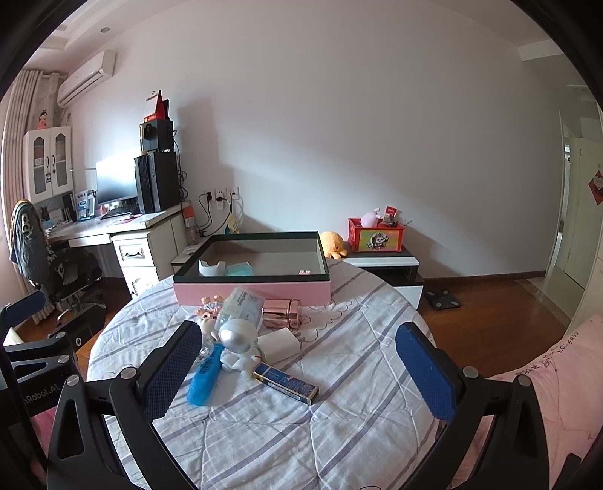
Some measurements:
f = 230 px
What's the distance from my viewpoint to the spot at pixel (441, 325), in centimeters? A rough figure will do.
Roughly 124 centimeters
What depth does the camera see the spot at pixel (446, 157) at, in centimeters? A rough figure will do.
Roughly 131 centimeters
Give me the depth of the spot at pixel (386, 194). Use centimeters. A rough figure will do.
Roughly 144 centimeters
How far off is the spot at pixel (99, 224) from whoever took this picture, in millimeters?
Roughly 1155 millimeters
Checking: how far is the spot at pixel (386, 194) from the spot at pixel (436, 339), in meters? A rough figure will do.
Roughly 0.98 meters
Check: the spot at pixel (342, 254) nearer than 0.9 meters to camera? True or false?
False
